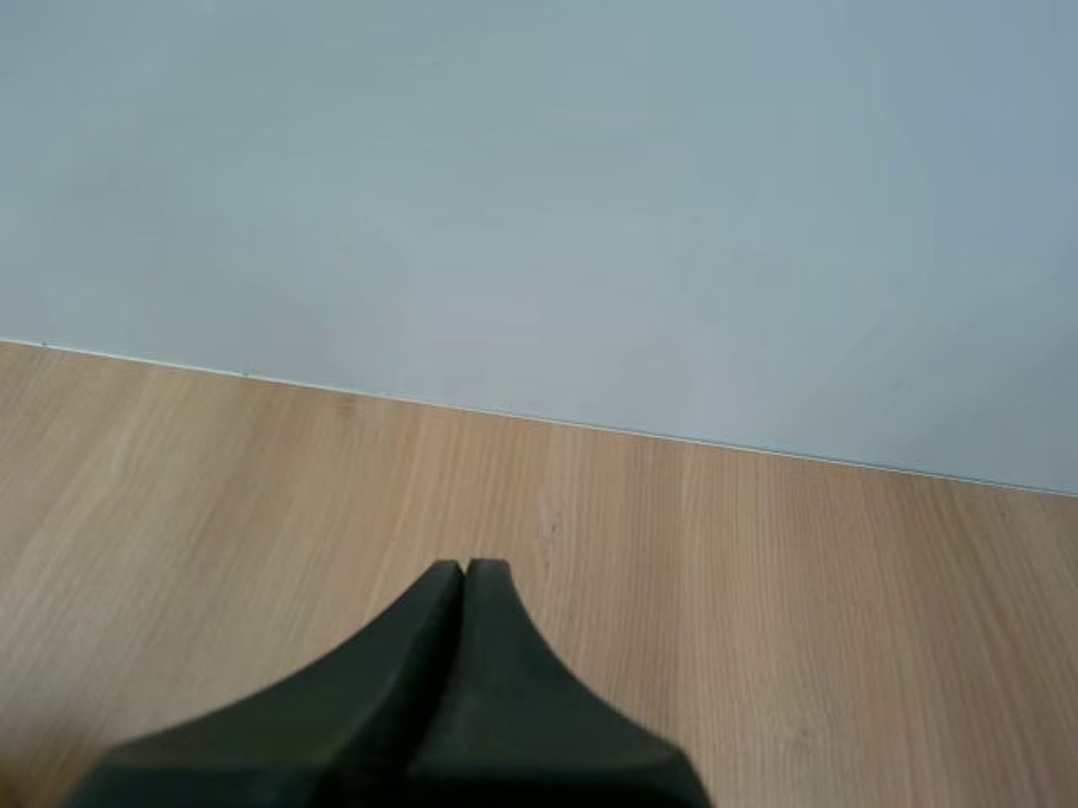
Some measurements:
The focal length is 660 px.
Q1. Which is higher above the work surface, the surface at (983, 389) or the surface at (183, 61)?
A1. the surface at (183, 61)

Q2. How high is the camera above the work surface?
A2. 33.6 cm

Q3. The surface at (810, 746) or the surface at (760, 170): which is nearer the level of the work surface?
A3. the surface at (810, 746)

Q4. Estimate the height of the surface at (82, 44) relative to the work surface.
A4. 21.1 cm

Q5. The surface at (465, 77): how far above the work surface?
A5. 21.4 cm

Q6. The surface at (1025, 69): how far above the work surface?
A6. 23.9 cm

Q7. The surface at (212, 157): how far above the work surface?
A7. 16.6 cm

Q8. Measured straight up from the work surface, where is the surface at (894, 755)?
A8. 0.0 cm

